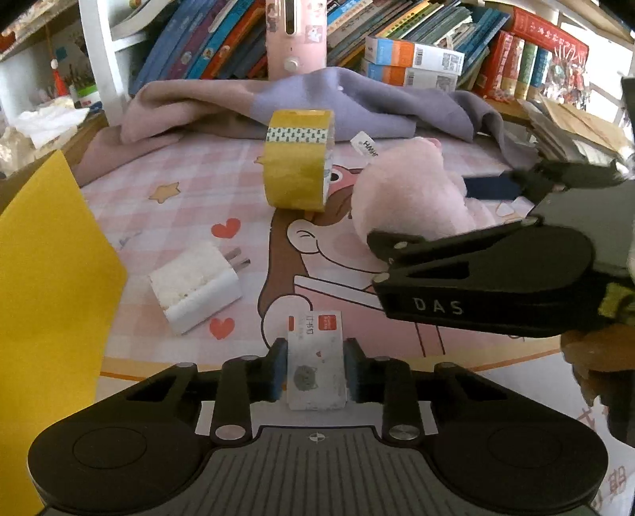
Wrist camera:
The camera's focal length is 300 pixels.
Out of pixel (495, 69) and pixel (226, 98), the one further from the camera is pixel (495, 69).
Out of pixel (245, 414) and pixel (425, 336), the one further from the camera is pixel (425, 336).
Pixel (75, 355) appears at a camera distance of 12.9 cm.
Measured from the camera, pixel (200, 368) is 16.1 cm away.
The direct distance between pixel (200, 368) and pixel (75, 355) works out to 8.3 cm.
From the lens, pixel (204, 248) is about 18.3 cm away.
